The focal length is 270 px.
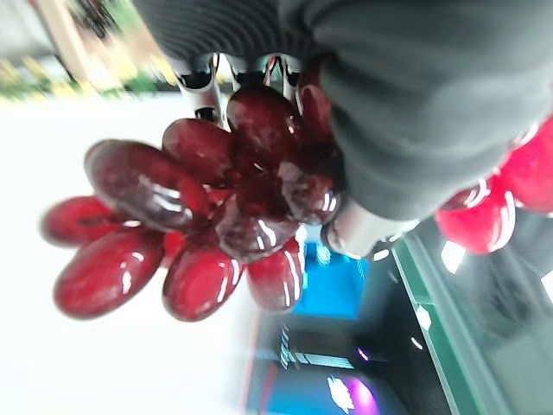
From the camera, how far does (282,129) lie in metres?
0.092

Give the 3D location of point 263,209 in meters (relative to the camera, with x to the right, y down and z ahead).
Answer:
(-0.006, -0.004, 0.084)

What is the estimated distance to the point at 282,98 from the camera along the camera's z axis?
9.6 centimetres

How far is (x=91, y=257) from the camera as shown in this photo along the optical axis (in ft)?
0.297

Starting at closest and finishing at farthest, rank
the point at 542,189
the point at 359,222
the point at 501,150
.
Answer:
the point at 501,150, the point at 359,222, the point at 542,189

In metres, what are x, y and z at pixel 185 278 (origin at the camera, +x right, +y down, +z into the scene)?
(-0.034, 0.020, 0.095)

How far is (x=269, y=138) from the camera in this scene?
0.094 m

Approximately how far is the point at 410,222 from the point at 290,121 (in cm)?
5.1

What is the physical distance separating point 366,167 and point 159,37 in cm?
7.0

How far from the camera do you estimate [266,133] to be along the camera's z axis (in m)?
0.093

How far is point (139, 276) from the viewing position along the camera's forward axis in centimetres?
9.6

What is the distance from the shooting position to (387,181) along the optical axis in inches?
2.45

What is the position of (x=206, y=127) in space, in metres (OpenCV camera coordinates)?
(-0.028, -0.034, 0.098)

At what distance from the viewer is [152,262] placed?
0.098m

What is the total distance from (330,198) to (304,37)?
0.039 meters

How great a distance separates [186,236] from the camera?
96 mm

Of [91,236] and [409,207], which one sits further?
[91,236]

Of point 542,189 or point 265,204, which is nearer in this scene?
point 265,204

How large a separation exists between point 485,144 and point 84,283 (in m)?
0.115

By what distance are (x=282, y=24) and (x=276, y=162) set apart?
0.042 metres

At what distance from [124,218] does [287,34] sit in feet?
0.245

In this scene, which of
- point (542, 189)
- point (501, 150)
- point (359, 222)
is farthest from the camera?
point (542, 189)

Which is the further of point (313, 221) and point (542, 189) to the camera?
point (542, 189)
